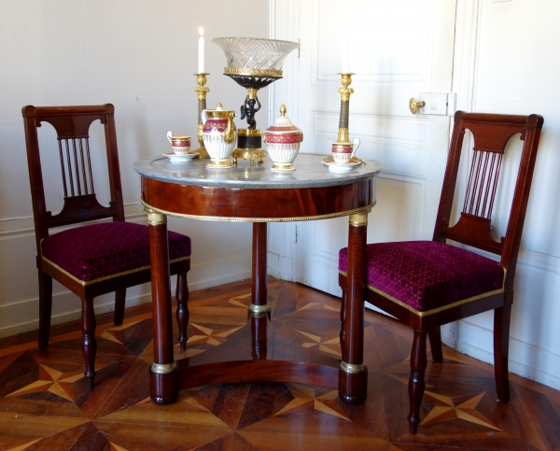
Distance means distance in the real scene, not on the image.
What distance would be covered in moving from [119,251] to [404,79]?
1480mm

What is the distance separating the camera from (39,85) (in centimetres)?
259

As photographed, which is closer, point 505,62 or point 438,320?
point 438,320

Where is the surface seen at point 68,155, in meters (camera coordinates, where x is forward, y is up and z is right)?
(2.47, 0.30, -0.91)

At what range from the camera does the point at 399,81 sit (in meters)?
2.66

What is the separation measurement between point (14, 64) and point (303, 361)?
1.77 meters

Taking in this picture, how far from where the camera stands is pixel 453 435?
74.4 inches

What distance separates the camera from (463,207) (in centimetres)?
226

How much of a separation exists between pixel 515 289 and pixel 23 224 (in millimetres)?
2169

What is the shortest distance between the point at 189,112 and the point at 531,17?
1.71 metres

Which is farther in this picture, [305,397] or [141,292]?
[141,292]

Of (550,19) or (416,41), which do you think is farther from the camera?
(416,41)

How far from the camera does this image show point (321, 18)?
3.00 meters

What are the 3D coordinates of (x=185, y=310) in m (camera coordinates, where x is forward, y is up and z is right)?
(2.48, -0.37, -0.41)

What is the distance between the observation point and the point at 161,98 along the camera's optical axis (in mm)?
2965

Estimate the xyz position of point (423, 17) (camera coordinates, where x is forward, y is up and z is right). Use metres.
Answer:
(2.51, 0.91, 0.63)

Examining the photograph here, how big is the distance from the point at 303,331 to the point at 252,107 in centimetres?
113

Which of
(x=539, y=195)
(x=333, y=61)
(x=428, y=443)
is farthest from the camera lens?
(x=333, y=61)

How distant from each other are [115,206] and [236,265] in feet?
3.28

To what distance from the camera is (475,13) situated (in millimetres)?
2303

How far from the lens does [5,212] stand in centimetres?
259

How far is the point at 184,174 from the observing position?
1.82 m

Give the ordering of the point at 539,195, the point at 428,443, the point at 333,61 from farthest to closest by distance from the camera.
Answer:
the point at 333,61, the point at 539,195, the point at 428,443
